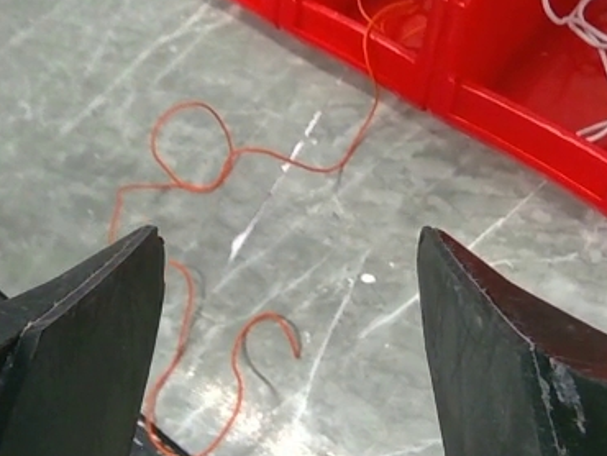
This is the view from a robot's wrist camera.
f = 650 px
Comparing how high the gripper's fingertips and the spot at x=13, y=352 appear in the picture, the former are higher.
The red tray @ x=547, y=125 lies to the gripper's right.
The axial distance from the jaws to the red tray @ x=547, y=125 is 12.9 cm.
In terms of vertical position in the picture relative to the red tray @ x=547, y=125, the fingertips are further down.
